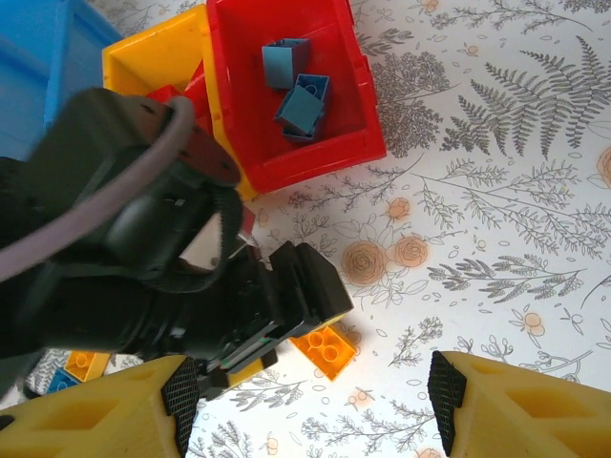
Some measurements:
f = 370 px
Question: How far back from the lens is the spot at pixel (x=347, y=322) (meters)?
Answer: approx. 0.322 m

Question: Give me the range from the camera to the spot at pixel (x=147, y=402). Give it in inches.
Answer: approx. 2.7 in

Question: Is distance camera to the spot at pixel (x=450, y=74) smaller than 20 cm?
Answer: no

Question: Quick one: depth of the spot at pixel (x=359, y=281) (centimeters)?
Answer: approx. 32.6 cm

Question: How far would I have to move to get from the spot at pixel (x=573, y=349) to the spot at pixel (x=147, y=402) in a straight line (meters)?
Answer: approx. 0.306 m

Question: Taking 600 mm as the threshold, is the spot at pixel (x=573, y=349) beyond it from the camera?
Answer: no

